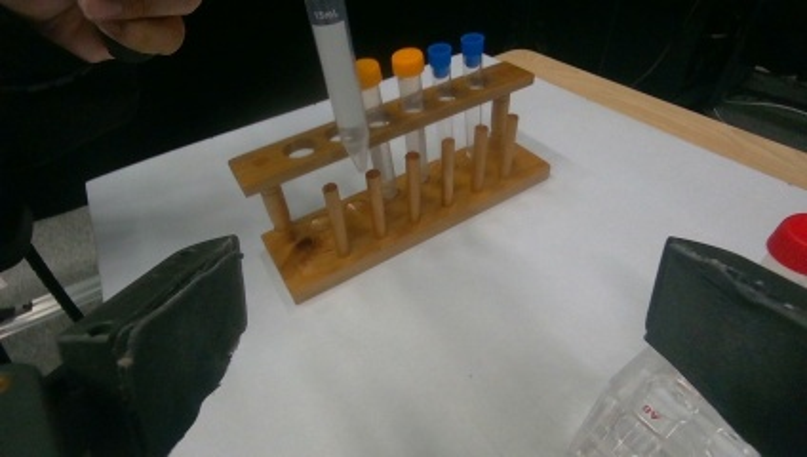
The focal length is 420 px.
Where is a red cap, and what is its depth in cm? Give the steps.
Location: (788, 237)
Endpoints: (787, 218), (787, 265)
Size in the image = 265 − 218 = 47 px
Real size ≈ 1.6 cm
Depth = focal length × real size ÷ size in the image = 420 × 1.6 ÷ 47 = 14.3 cm
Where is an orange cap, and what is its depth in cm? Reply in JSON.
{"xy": [408, 58], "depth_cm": 26.8}
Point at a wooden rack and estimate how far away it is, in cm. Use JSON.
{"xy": [339, 240], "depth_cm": 28.5}
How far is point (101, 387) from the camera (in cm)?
5.3
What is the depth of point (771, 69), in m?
1.715
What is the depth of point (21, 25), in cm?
22.0
